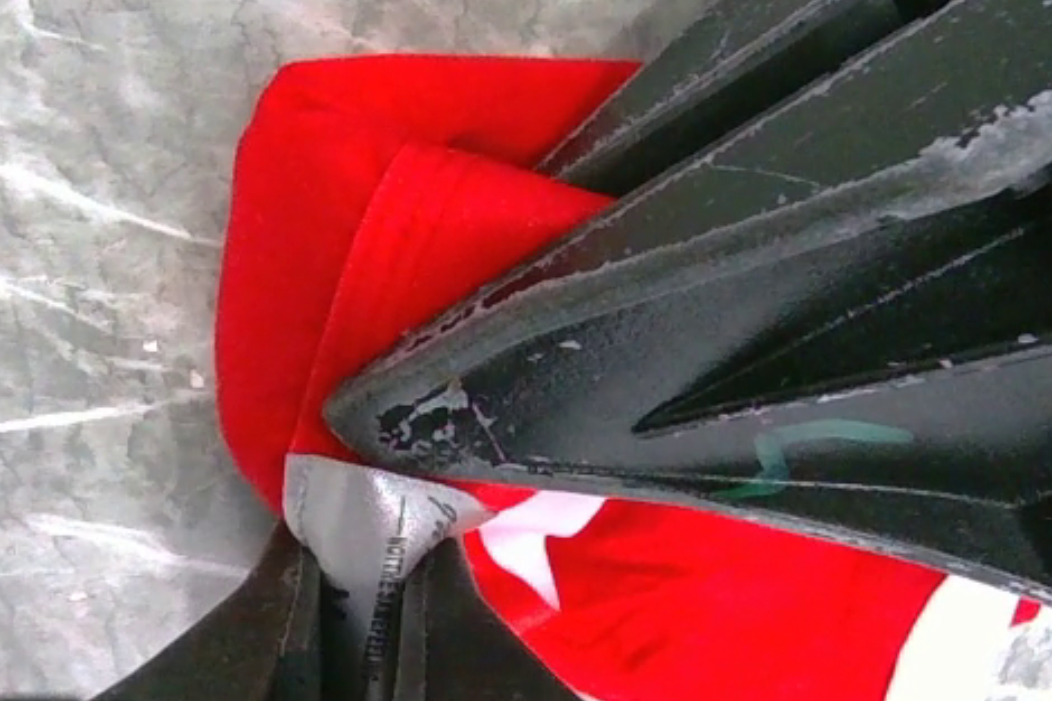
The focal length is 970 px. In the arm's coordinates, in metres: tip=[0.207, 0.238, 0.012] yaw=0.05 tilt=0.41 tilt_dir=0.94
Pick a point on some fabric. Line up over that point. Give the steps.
Fabric: at (699, 614)
Going straight down, the gripper lands at: (364, 502)
Gap right in the image ≈ 0.050 m
Gap up in the image ≈ -0.018 m
Image right, in the arm's axes = (cos(yaw), sin(yaw)) = (cos(0.05), sin(0.05)) = (0.999, 0.050)
Image up, in the arm's axes = (-sin(yaw), cos(yaw)) = (-0.050, 0.999)
Move = gap right × image right + gap up × image up = 0.050 × (0.999, 0.050) + (-0.018) × (-0.050, 0.999) = (0.051, -0.015) m
Goal = tip + move = (0.207, 0.238) + (0.051, -0.015) = (0.258, 0.223) m
Distance to move = √(0.051² + (-0.015)²) = 0.053 m
Already lined up (within 0.02 m)? 0.053 ≥ 0.02, so no
